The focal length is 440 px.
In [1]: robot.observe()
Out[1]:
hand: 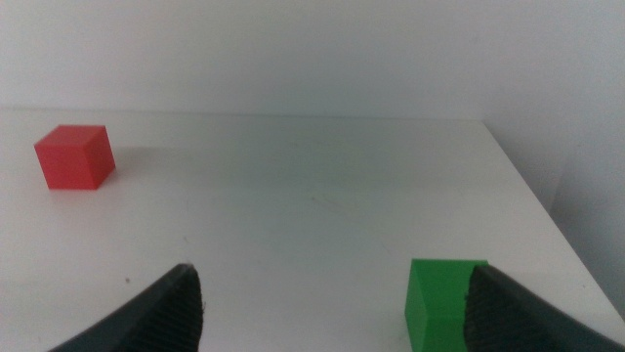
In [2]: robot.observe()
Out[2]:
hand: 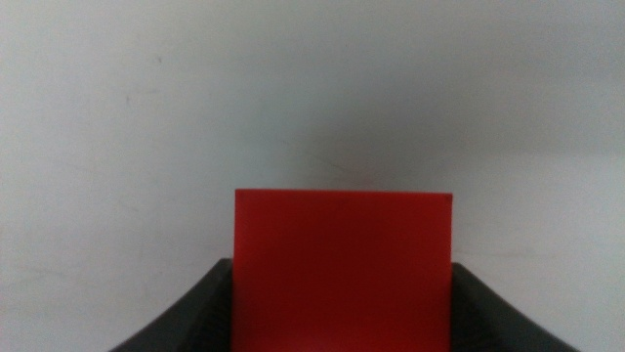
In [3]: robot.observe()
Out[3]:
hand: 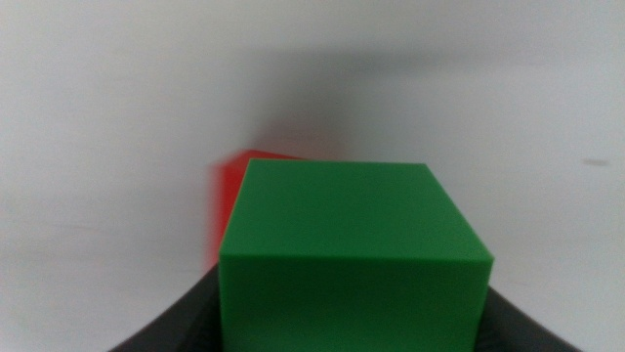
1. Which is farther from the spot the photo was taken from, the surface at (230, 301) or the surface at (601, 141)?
the surface at (601, 141)
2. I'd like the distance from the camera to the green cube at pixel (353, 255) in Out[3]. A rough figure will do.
around 83 mm
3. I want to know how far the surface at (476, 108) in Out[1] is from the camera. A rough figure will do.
around 628 mm
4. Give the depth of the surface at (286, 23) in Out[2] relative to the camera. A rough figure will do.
around 172 mm
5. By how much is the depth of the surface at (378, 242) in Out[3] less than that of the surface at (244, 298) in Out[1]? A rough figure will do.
240 mm
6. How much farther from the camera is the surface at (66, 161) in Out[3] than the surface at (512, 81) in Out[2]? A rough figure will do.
51 mm
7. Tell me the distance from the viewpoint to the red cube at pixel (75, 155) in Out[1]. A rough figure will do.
around 441 mm
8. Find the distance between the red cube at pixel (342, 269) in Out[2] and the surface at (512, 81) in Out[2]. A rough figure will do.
around 106 mm
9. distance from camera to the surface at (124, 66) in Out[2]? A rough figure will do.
around 173 mm
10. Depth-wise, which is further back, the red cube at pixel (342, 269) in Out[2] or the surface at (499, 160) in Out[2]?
the surface at (499, 160) in Out[2]
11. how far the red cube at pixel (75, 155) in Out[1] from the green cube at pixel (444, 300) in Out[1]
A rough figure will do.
around 373 mm
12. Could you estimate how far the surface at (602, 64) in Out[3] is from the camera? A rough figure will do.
around 196 mm
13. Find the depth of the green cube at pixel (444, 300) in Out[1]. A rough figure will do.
around 253 mm
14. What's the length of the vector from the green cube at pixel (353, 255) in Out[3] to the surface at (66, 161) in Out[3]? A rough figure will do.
around 185 mm
